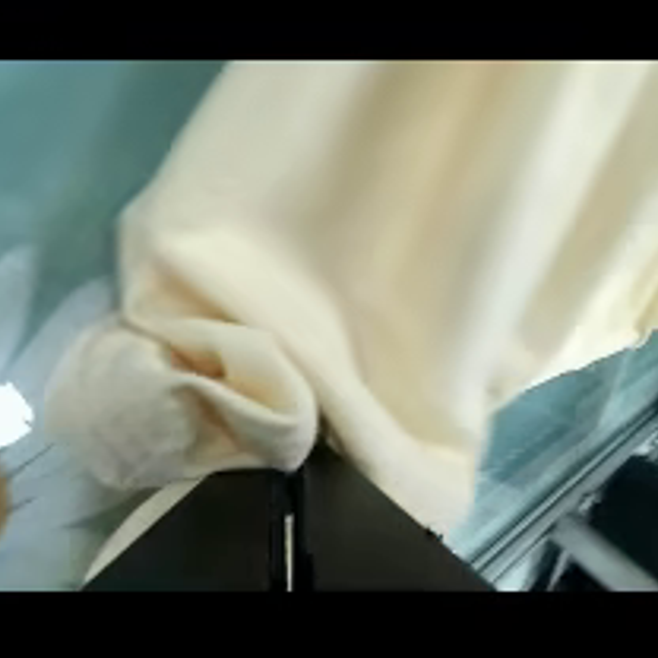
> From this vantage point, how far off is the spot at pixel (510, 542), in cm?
52.4
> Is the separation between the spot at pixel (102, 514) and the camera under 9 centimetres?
no
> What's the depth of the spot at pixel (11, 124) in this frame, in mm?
143
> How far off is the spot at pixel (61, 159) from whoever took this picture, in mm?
155
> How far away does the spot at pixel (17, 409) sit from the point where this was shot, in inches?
6.7
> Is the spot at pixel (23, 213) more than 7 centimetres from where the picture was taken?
yes
